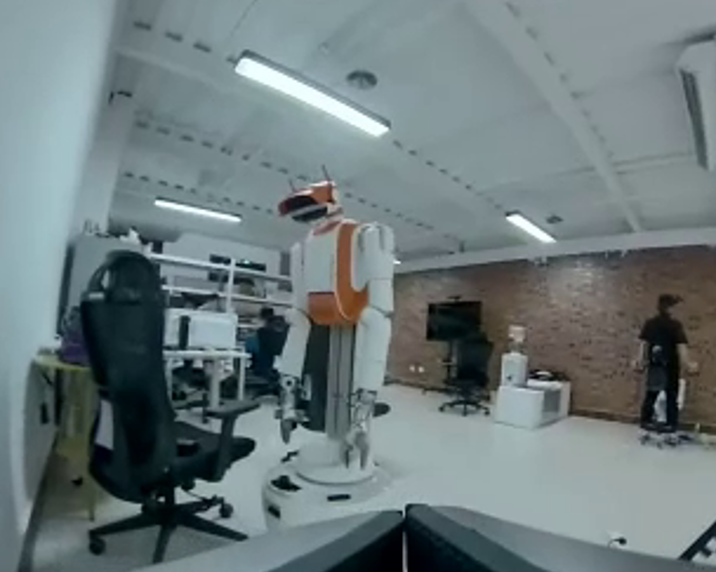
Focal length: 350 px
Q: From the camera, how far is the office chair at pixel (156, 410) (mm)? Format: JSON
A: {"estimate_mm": 1029}
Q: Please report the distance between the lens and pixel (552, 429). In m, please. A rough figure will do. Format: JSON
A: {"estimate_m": 3.44}
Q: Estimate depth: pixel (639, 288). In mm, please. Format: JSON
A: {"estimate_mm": 3839}
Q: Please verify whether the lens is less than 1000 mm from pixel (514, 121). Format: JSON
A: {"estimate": false}
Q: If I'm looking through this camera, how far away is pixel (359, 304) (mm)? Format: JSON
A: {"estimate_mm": 1358}
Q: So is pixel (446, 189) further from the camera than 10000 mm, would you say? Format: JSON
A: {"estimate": false}
